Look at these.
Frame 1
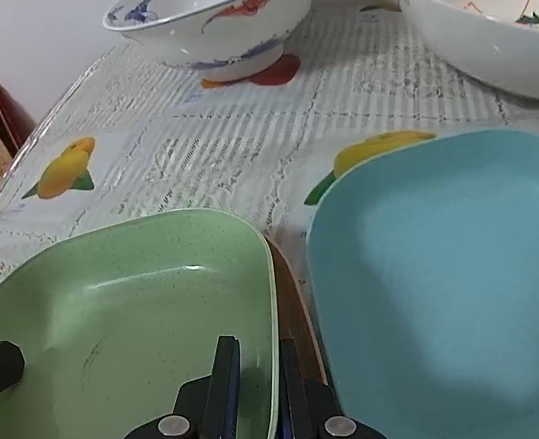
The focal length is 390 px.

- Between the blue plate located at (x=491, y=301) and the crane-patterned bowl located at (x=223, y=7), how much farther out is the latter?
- approx. 68 millimetres
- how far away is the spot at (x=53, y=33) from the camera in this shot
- approx. 450 millimetres
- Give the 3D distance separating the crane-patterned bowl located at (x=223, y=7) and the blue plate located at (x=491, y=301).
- approx. 211 millimetres
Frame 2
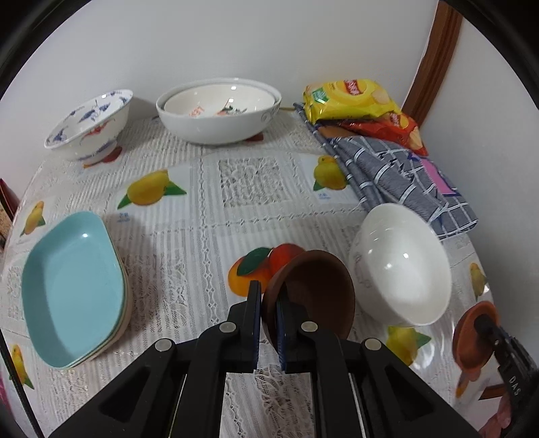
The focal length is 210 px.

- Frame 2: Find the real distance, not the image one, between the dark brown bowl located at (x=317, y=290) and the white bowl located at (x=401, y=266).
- approx. 132 millimetres
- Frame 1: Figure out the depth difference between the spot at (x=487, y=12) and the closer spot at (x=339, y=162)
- approx. 60 millimetres
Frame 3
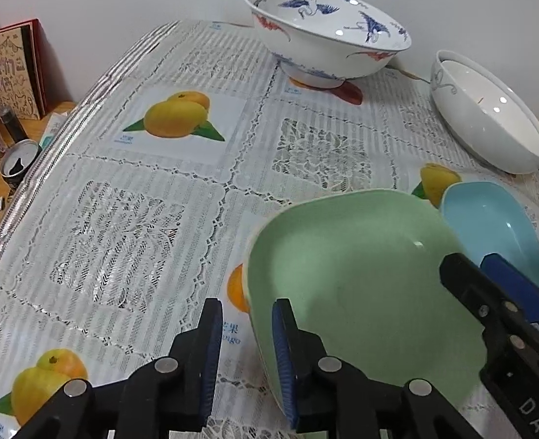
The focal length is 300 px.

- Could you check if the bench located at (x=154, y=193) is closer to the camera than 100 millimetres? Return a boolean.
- false
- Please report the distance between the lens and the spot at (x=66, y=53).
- approx. 409 millimetres
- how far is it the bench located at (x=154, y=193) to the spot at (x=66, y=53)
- approx. 473 millimetres
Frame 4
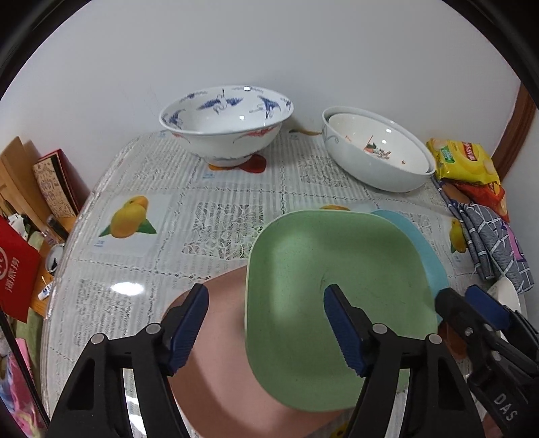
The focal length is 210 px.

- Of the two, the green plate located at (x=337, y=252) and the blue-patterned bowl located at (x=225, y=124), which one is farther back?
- the blue-patterned bowl
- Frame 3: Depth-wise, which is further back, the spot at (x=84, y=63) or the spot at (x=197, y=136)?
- the spot at (x=84, y=63)
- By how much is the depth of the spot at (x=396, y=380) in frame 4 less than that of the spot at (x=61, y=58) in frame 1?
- 438 millimetres
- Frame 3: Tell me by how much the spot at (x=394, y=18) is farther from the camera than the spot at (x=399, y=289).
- approx. 158 millimetres
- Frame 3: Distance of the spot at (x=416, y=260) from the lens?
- approx. 165 millimetres
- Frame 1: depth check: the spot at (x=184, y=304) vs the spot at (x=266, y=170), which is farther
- the spot at (x=266, y=170)
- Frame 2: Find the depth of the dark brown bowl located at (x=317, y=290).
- approx. 142 millimetres
